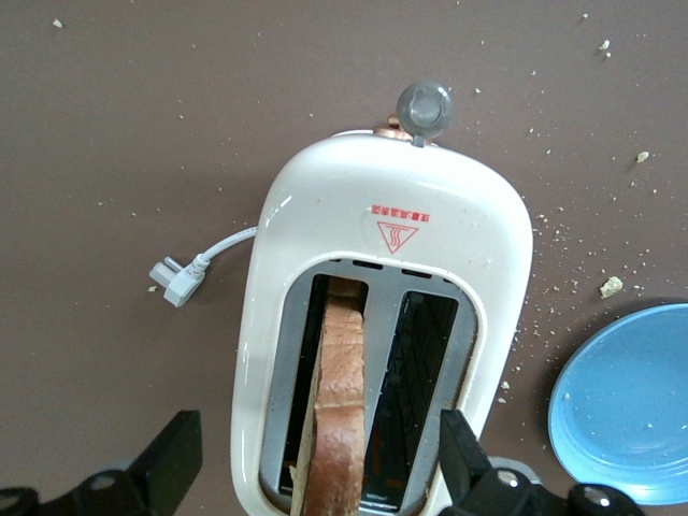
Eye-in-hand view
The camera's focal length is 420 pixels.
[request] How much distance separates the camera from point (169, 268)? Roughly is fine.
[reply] About 34 cm
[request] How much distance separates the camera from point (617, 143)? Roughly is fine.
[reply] About 31 cm
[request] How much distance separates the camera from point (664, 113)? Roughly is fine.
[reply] About 30 cm
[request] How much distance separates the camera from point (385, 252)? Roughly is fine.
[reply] About 18 cm
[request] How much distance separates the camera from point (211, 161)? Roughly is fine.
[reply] About 33 cm
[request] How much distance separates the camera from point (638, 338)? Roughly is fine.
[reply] About 35 cm
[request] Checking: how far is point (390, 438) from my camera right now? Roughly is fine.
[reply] About 23 cm
